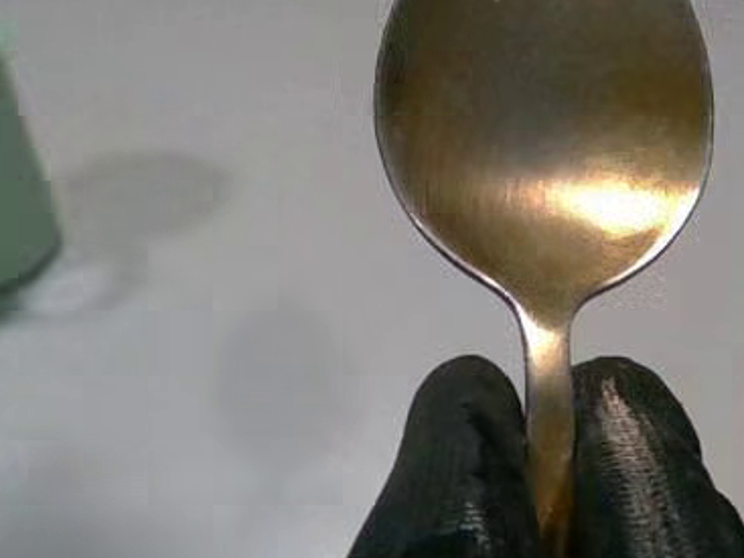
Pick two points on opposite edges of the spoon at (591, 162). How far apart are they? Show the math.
Real size ≈ 4.4 cm
Edge pixels: (427, 237), (713, 108)
Apparent size = √((713 - 427)² + (237 - 108)²) = 314 px
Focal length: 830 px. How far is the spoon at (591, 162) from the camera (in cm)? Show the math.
Distance = focal length × real size / apparent size = 830 × 4.4 / 314 = 11.6 cm
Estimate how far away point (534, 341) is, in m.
0.109
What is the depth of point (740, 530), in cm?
6.9
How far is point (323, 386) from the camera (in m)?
0.262
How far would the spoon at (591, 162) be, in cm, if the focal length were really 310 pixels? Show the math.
Distance = focal length × real size / apparent size = 310 × 4.4 / 314 = 4.3 cm
